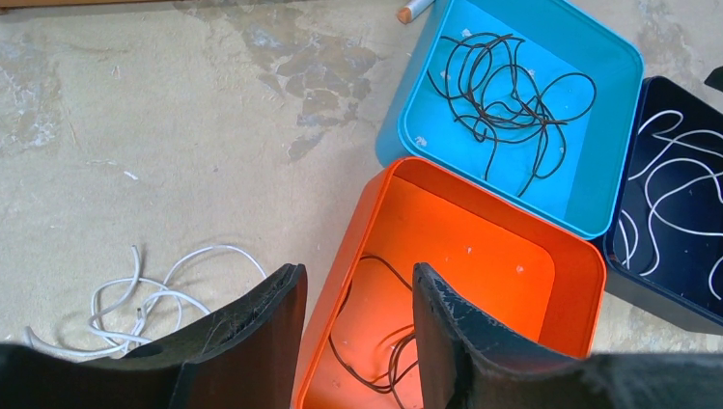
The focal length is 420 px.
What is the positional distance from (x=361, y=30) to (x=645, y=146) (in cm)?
30.6

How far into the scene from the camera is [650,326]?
374mm

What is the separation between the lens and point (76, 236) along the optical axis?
0.880ft

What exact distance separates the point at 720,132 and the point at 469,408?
471 mm

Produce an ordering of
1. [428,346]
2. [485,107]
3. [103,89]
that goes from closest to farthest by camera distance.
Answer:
[428,346] < [103,89] < [485,107]

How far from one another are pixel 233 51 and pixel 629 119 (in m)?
0.324

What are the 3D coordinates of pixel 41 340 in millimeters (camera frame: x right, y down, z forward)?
(-192, 82, 255)

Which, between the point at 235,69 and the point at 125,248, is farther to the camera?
the point at 235,69

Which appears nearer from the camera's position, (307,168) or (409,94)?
(409,94)

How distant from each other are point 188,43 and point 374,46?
14.3 centimetres

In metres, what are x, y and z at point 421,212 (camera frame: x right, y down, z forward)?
(0.048, 0.007, 0.329)

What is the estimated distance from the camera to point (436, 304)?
101 mm

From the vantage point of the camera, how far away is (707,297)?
0.392 meters

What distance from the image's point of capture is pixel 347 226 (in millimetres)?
315

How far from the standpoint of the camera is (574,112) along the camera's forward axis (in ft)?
1.272

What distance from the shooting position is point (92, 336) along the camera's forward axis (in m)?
0.262

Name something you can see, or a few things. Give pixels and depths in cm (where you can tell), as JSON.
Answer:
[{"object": "black cable", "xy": [390, 371]}, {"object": "orange tray", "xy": [486, 266], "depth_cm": 33.7}]

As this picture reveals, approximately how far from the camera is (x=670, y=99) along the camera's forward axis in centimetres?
36.6
